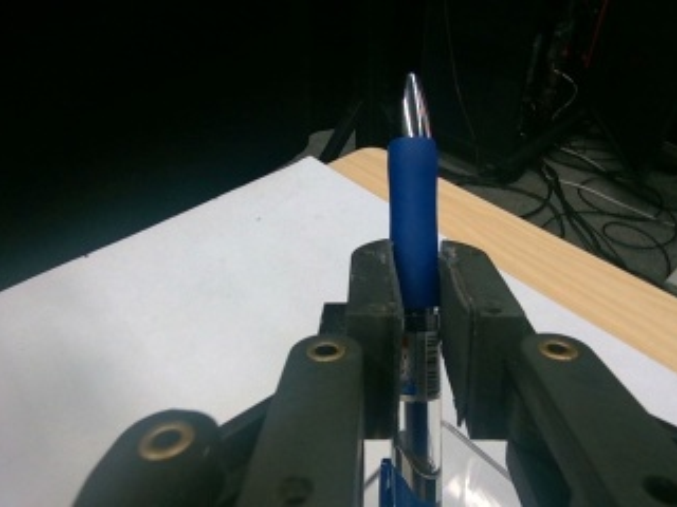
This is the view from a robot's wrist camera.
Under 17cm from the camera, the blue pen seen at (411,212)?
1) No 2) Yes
2
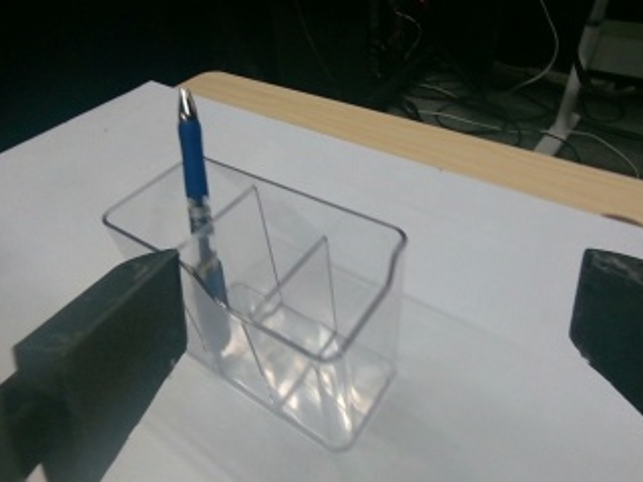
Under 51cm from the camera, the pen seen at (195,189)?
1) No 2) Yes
2
